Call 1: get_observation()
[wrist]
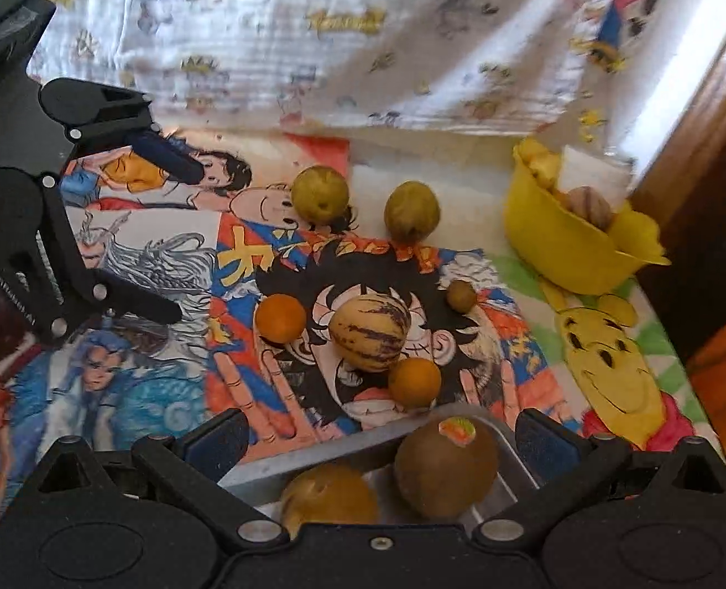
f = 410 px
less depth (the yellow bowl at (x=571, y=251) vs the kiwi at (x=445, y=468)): kiwi
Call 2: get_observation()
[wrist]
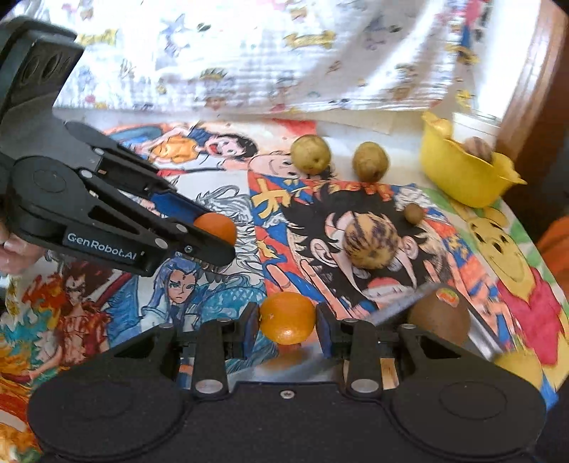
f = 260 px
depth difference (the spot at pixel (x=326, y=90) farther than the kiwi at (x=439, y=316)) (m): 0.19
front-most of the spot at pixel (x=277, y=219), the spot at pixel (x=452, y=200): spot at pixel (x=277, y=219)
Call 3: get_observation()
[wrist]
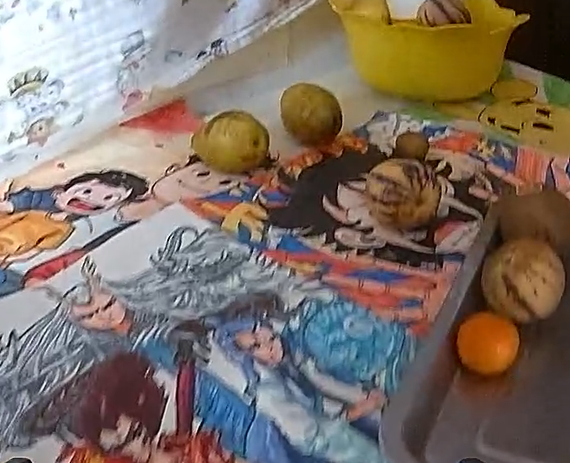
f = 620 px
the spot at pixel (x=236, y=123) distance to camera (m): 0.50
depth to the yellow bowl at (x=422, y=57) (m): 0.61
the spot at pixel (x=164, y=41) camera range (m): 0.54
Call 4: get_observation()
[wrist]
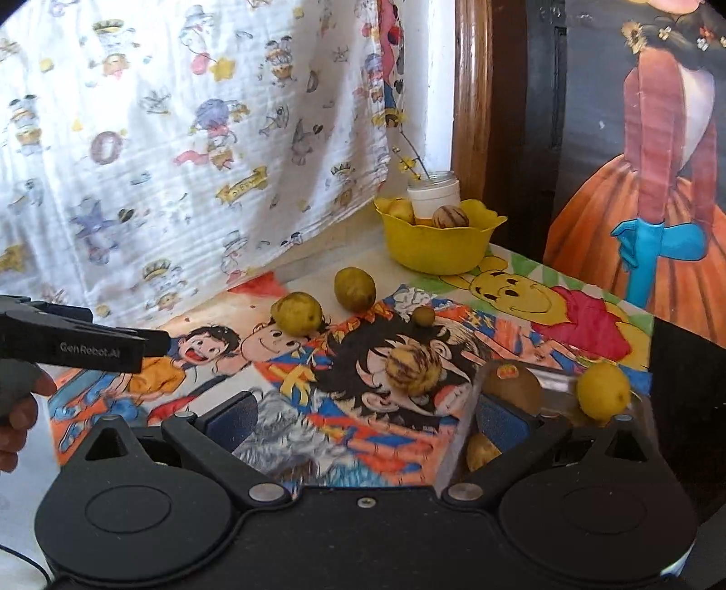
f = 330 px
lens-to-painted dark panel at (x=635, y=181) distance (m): 0.53
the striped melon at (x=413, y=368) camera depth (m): 0.30
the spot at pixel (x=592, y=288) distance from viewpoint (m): 0.50
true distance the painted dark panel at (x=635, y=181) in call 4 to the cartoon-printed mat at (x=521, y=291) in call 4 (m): 0.43
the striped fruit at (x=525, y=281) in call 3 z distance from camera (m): 0.32
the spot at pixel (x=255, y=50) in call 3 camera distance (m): 0.67
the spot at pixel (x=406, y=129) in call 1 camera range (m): 0.45
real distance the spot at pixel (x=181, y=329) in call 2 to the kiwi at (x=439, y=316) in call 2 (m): 0.19
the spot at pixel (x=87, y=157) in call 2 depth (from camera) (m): 0.11
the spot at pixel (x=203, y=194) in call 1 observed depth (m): 0.35
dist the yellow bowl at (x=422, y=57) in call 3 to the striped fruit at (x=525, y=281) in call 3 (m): 0.35
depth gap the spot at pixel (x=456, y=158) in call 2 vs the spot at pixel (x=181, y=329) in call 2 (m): 0.15
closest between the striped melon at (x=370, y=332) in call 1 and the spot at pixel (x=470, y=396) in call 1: striped melon at (x=370, y=332) in call 1
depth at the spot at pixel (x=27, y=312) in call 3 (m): 0.36
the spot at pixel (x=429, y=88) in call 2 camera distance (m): 0.36
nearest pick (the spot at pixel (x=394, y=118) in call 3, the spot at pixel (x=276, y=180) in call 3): spot at pixel (x=276, y=180) in call 3
